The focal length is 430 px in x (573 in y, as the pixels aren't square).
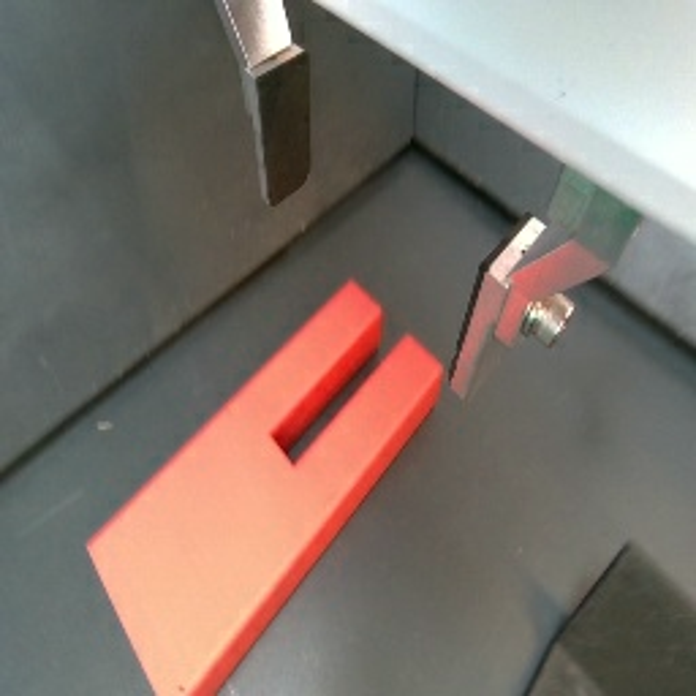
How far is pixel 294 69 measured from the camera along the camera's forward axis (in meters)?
0.146

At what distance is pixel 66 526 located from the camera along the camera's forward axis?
0.638ft

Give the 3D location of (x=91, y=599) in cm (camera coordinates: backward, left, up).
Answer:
(-18.0, 10.6, -8.0)

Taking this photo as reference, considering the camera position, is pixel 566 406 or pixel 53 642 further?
pixel 566 406

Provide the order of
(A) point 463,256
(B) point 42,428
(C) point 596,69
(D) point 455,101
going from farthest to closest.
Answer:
(D) point 455,101 > (A) point 463,256 > (B) point 42,428 > (C) point 596,69

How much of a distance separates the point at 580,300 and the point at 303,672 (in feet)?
0.704

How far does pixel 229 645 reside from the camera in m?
0.152

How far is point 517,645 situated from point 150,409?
190mm

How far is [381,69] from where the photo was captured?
0.959 ft

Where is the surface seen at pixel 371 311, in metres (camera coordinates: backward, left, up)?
(-0.218, -0.016, 0.015)

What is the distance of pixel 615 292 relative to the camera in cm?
24.7

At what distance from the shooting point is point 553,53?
61 mm

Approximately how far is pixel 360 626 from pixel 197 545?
7.1cm

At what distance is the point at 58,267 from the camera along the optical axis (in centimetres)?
20.6

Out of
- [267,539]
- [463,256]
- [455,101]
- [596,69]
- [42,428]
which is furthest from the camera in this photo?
[455,101]

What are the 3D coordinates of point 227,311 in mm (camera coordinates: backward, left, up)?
(-251, 66, 18)

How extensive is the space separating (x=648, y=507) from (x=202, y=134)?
0.266 meters

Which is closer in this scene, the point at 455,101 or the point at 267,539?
the point at 267,539

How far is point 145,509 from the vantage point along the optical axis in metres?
0.172

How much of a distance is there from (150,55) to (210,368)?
0.416ft

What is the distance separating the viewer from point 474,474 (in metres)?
0.204

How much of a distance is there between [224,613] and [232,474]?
0.134 ft

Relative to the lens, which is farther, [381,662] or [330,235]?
[330,235]
